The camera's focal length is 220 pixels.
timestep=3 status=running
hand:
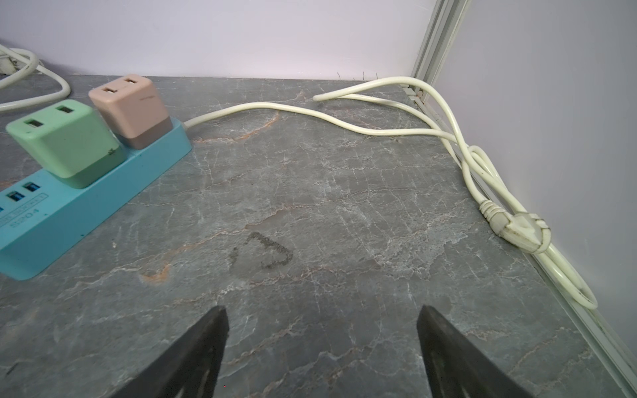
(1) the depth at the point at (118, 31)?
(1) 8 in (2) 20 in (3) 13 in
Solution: (3) 13 in
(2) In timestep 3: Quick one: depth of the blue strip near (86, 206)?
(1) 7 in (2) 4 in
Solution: (1) 7 in
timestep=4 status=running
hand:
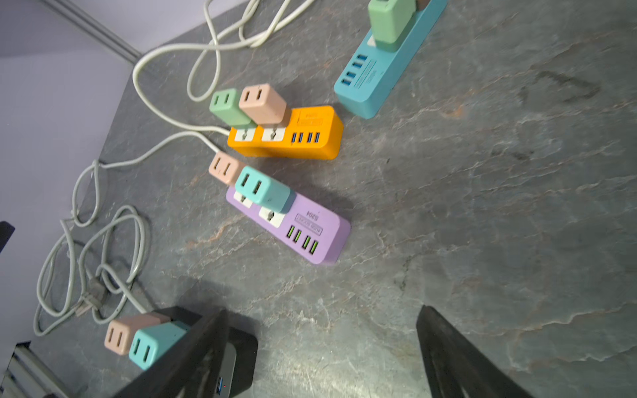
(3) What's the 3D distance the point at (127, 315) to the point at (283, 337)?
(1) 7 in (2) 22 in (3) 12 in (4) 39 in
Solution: (3) 12 in
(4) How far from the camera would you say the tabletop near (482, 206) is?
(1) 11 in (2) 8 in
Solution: (2) 8 in
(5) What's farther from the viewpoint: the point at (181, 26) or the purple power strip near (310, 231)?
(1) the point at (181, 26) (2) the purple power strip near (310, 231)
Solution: (1) the point at (181, 26)
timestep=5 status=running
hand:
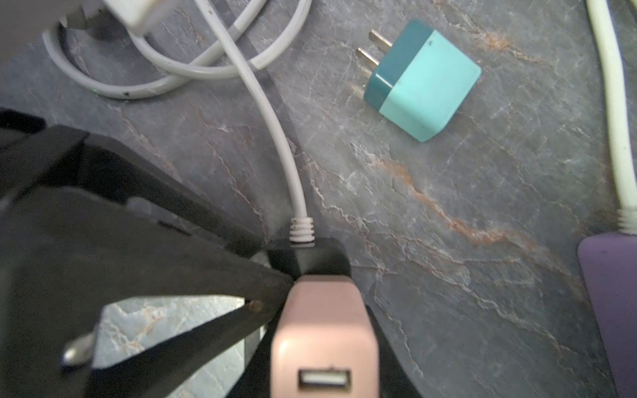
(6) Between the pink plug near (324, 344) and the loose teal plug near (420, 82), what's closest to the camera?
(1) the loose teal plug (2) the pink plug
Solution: (2) the pink plug
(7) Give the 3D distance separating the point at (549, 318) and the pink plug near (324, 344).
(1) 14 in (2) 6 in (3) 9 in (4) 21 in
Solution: (2) 6 in
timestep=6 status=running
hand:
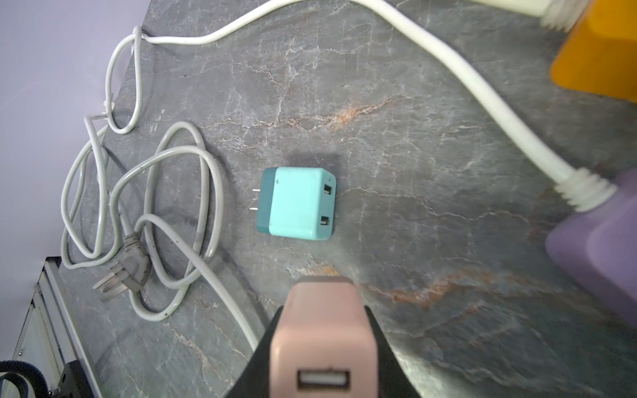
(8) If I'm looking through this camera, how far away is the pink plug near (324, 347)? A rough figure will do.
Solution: 2 in
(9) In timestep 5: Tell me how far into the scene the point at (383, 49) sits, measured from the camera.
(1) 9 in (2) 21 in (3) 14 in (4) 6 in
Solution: (4) 6 in
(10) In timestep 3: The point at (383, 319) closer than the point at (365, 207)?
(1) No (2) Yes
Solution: (2) Yes
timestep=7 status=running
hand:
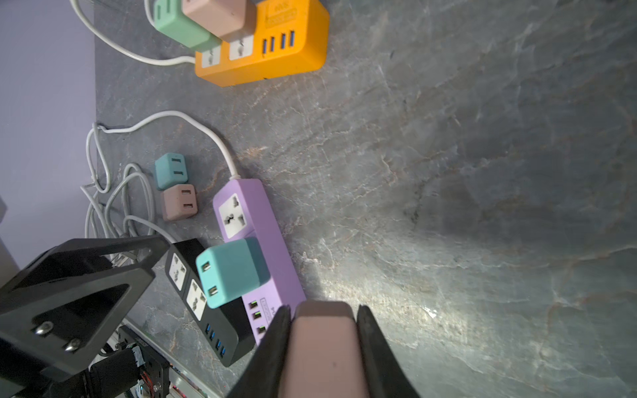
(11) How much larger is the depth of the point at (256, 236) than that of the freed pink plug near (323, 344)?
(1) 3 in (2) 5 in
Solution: (2) 5 in
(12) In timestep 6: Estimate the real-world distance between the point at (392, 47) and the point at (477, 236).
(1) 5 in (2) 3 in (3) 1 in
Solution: (1) 5 in
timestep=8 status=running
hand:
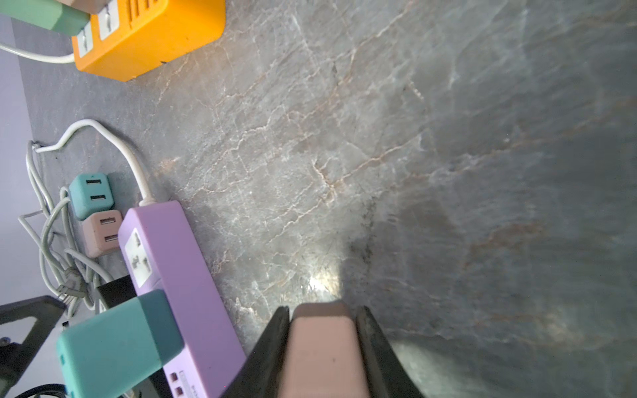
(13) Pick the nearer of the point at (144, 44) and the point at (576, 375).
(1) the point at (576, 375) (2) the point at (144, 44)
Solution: (1) the point at (576, 375)
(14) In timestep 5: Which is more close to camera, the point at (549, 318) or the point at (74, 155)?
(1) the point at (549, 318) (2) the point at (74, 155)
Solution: (2) the point at (74, 155)
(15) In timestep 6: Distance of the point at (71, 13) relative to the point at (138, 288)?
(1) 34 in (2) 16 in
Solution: (2) 16 in
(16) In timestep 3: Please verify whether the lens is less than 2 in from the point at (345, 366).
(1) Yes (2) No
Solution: (2) No
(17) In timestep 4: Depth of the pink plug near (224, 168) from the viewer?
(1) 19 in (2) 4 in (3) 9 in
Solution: (3) 9 in
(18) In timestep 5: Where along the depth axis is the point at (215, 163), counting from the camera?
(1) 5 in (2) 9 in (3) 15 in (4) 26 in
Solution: (1) 5 in
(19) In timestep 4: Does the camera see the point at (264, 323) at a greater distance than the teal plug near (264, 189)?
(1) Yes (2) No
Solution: (1) Yes
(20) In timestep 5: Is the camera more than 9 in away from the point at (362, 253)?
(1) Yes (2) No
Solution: (2) No
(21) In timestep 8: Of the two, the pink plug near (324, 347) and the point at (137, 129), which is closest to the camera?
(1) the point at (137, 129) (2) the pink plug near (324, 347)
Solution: (2) the pink plug near (324, 347)
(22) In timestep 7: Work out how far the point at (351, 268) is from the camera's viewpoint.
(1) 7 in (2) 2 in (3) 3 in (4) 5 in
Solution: (1) 7 in
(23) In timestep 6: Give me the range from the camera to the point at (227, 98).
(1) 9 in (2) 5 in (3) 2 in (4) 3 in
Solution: (1) 9 in
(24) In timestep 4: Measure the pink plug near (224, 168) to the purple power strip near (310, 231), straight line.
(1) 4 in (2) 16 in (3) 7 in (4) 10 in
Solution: (1) 4 in
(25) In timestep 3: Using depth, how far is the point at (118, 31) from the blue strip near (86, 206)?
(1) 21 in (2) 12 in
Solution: (2) 12 in
